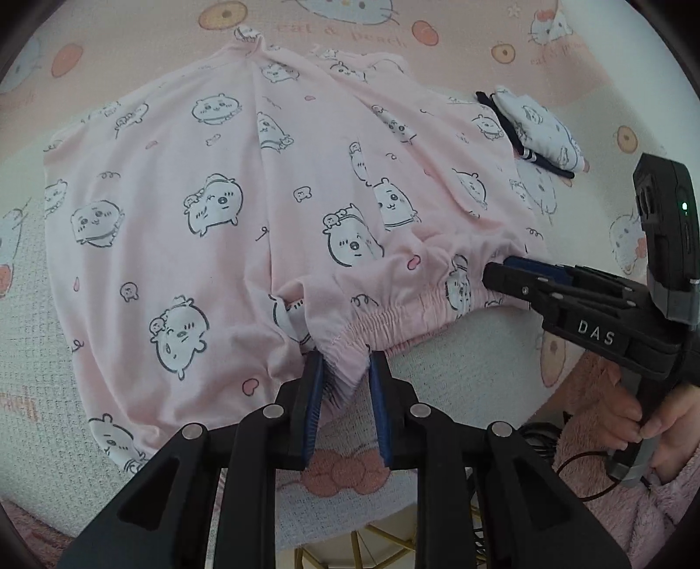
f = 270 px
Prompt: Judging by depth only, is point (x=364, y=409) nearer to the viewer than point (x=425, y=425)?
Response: no

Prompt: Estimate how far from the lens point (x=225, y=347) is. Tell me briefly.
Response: Maybe 0.120 m.

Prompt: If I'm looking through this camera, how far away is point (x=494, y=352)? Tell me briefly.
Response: Looks like 0.164 m.

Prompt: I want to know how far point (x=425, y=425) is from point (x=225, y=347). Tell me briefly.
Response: Around 0.097 m, point to point.

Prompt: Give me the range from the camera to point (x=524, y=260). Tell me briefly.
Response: Somewhere near 0.161 m.

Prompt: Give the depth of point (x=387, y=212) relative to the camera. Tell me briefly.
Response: Roughly 0.165 m from the viewpoint.

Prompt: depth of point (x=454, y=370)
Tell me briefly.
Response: Looks like 0.152 m.

